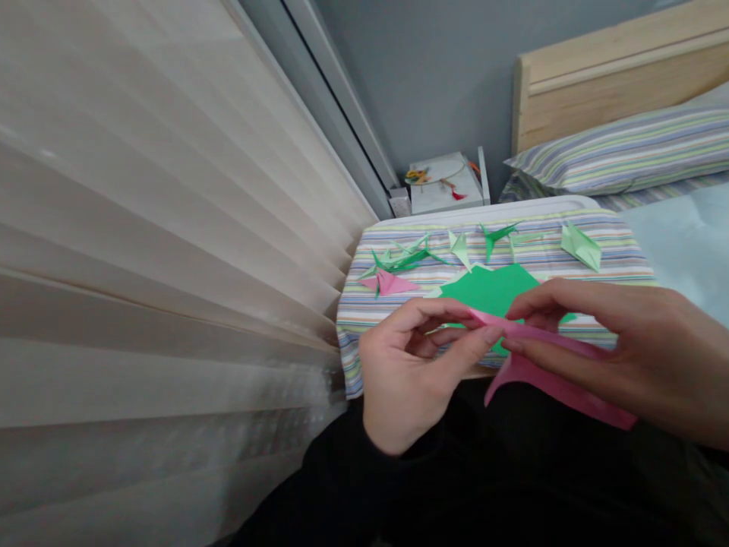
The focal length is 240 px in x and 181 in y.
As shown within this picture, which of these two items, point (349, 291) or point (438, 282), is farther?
point (349, 291)

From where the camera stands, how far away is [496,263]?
15.14 inches

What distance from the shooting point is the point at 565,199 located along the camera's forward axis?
0.427 meters

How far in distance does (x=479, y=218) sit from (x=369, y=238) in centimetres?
25.2

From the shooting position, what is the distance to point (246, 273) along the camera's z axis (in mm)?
313

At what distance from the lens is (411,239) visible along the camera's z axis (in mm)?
508

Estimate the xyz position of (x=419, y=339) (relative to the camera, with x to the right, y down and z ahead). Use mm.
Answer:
(42, 68, 181)

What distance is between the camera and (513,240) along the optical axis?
15.20 inches

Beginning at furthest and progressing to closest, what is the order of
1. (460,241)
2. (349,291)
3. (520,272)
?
(349,291)
(460,241)
(520,272)

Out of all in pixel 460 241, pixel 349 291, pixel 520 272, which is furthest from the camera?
pixel 349 291

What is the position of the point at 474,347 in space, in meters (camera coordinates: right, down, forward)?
(0.064, 0.058, 0.130)

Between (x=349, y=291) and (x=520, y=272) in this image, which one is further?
(x=349, y=291)

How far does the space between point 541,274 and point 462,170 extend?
755mm

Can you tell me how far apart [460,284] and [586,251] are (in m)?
0.207

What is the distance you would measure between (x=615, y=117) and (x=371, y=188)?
0.978 metres

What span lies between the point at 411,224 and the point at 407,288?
0.741 feet

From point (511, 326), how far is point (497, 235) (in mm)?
332

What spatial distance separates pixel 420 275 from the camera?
1.405 feet

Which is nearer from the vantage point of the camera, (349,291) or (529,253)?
(529,253)

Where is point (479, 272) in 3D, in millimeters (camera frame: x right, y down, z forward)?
(197, -3, 384)

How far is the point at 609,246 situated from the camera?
0.310m

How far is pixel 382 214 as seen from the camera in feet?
2.985

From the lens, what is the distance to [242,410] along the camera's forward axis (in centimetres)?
32.0
